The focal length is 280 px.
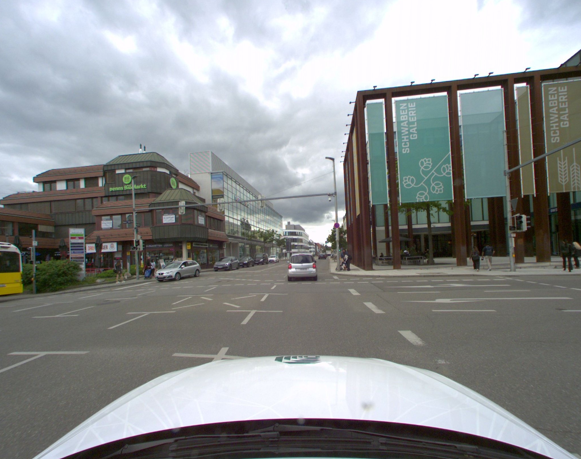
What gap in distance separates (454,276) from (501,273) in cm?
284

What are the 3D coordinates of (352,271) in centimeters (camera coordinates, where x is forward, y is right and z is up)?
(1878, 430, -289)

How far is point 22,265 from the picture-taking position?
15971 millimetres

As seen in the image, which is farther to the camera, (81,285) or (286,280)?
(81,285)

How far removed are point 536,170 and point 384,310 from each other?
19288 millimetres

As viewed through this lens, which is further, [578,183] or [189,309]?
[578,183]

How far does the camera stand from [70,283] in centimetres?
1937

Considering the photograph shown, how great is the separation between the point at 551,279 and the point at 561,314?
27.8 ft

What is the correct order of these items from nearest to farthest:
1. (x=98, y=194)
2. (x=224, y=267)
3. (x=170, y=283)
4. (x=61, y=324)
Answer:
(x=61, y=324), (x=170, y=283), (x=224, y=267), (x=98, y=194)

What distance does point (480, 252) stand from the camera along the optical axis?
16.6m

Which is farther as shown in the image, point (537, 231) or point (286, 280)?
point (537, 231)

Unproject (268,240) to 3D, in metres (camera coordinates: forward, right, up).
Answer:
(72.42, -5.84, -2.95)

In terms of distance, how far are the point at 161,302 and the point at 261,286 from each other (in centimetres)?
471

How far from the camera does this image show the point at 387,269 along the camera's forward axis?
1901cm

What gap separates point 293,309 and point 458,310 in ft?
13.5

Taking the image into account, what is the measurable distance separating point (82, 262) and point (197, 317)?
1909cm

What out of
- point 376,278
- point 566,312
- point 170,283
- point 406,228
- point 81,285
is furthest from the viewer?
point 406,228

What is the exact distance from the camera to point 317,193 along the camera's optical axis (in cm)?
2087

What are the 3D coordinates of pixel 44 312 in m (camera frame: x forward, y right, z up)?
(9.03, -8.15, -2.74)

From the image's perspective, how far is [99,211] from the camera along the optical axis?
1264 inches

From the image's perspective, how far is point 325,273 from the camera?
1944cm

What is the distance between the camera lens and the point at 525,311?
6308mm

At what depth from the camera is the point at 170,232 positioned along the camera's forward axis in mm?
29326
